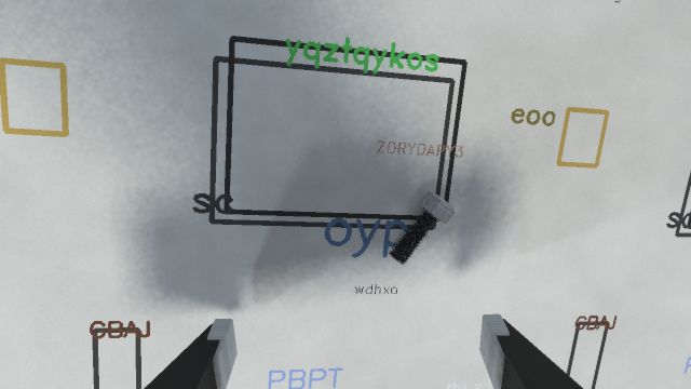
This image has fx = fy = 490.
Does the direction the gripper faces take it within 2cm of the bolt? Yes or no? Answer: No
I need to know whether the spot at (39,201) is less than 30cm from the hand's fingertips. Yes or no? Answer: Yes
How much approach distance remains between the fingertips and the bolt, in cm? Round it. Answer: 3cm
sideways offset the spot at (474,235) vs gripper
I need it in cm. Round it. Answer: 5cm to the right
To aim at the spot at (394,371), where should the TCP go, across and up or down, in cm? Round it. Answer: 2cm to the right; 4cm down
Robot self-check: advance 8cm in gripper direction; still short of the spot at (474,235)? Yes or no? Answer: No
